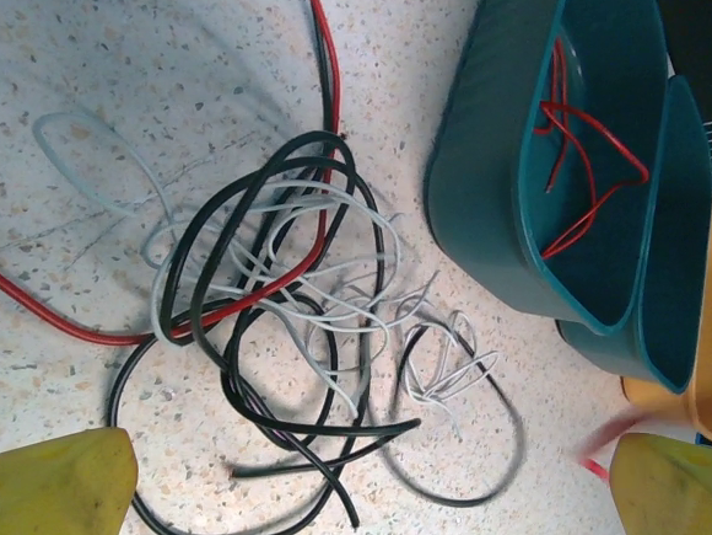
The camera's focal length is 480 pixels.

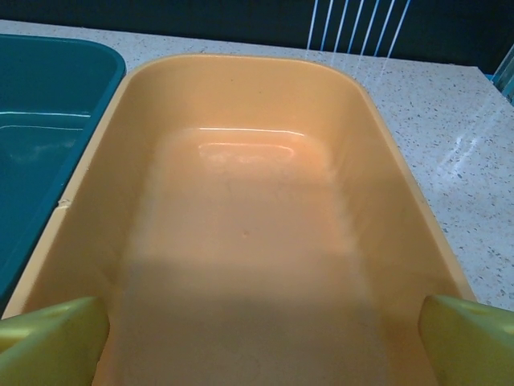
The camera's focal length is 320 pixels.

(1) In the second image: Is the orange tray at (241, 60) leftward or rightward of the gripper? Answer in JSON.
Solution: {"estimate": "left"}
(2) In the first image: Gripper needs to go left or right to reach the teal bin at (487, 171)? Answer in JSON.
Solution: {"estimate": "right"}
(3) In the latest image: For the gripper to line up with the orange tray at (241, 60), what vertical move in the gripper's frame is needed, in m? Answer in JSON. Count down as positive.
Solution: {"down_m": -0.059}
